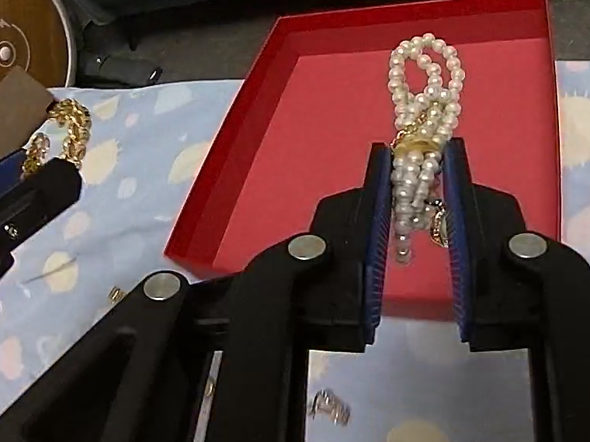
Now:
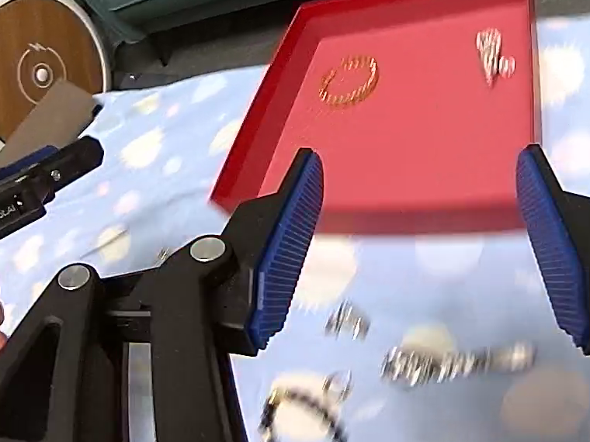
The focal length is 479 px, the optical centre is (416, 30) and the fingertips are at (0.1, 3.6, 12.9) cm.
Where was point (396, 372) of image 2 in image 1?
out of view
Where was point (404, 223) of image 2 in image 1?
[393, 306]
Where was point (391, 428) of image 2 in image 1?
out of view
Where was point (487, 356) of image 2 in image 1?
out of view
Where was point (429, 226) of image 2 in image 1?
[422, 311]
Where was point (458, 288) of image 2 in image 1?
[455, 380]
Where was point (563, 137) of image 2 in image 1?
[586, 206]
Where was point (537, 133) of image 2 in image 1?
[558, 200]
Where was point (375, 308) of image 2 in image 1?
[357, 398]
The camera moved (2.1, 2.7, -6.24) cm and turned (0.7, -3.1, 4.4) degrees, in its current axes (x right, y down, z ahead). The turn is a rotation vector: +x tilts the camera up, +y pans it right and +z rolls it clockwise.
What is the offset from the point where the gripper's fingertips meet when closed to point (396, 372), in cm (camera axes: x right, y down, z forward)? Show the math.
In image 1: out of view, so can't triangulate
Depth by eye ~ 22.9 cm
Right of the camera ~ -1.2 cm
Down from the camera ~ 20.1 cm
Offset = (right, down, depth) - fingertips = (-1.2, 20.1, 22.9) - (0.1, 3.6, 12.9) = (-1.3, 16.5, 10.0) cm
Would the fingertips close on that exact spot? no
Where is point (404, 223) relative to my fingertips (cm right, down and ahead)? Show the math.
In image 1: (393, 306)
Lens distortion: too large to triangulate
Depth by eye ~ 28.2 cm
Right of the camera ~ -0.7 cm
Down from the camera ~ 12.1 cm
Offset = (right, down, depth) - fingertips = (-0.7, 12.1, 28.2) - (0.1, 3.6, 12.9) = (-0.8, 8.5, 15.3) cm
Would the fingertips close on that exact spot? no
